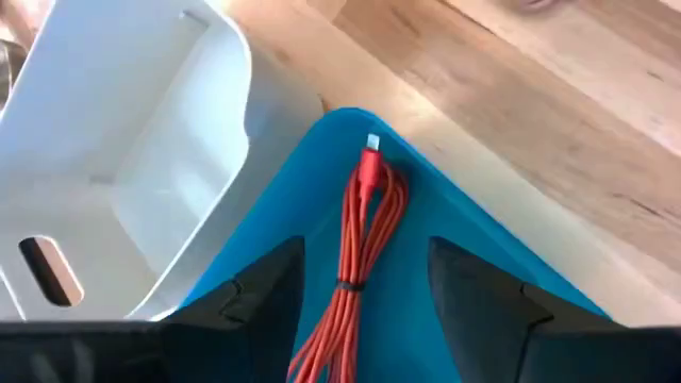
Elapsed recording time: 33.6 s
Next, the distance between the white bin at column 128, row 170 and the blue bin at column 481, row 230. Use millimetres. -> 275
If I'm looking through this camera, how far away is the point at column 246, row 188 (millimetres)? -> 170
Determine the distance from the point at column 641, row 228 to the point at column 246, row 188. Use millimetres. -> 181
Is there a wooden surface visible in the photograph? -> Yes, there is.
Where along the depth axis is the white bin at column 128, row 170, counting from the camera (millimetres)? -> 284
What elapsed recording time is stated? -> The stated elapsed recording time is 33.6 seconds.
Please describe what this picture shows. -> The picture shows a bundled red cable lying in a blue bin beside a white bin on a wooden surface, with the dark fingers of a gripper in the foreground.
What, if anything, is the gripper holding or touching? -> The gripper does not appear to be holding anything.
